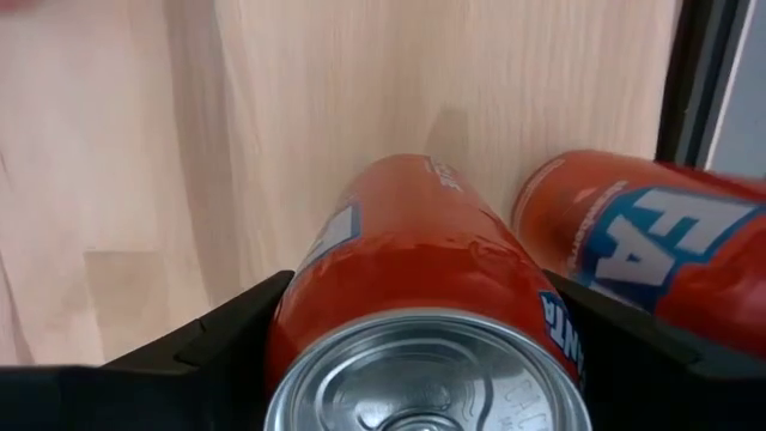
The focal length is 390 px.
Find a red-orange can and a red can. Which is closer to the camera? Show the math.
Red-orange can: pixel (424, 340), depth: about 6.7 cm
Red can: pixel (644, 228), depth: about 10.4 cm
Depths: 6.7 < 10.4
Answer: red-orange can
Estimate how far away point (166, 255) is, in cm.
23.0
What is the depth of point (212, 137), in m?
0.212
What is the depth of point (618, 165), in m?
0.139
